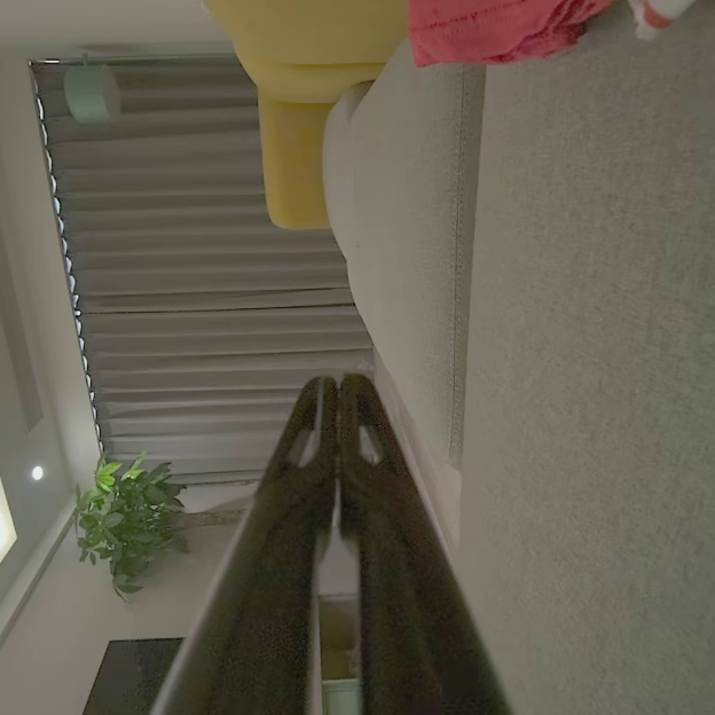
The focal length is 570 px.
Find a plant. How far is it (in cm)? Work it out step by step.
Location: (126, 512)
Endpoints: (77, 532), (178, 520)
Apparent size = sqrt((178 - 77)^2 + (532 - 520)^2) = 102 px
Actual size: about 58.5 cm
Distance from the camera = focal length * actual size / apparent size = 570 * 58.5 / 102 = 326.9 cm
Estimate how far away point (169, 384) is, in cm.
399.0
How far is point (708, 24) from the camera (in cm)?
14.7
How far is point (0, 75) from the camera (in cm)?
322.9
